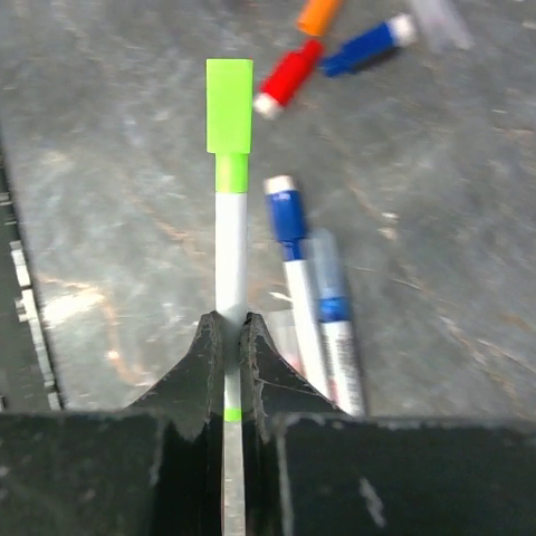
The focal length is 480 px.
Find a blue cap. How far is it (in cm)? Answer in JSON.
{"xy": [284, 203], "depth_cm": 22.7}
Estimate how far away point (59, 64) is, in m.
0.298
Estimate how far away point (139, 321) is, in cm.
27.0
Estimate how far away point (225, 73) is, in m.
0.126
